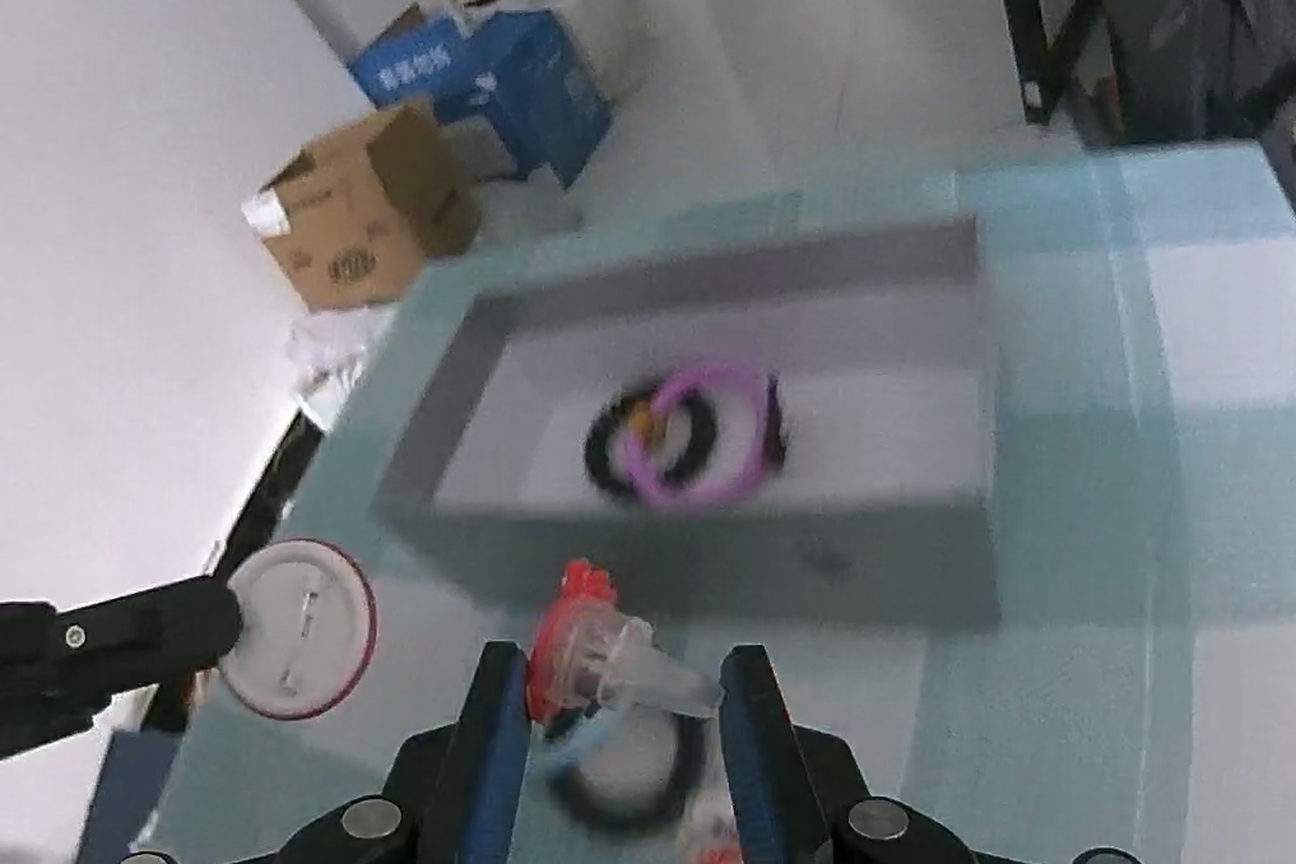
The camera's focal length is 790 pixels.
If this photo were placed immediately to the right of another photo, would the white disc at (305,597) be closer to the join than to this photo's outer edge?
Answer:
Yes.
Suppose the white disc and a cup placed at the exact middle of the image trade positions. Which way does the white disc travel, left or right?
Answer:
Right.
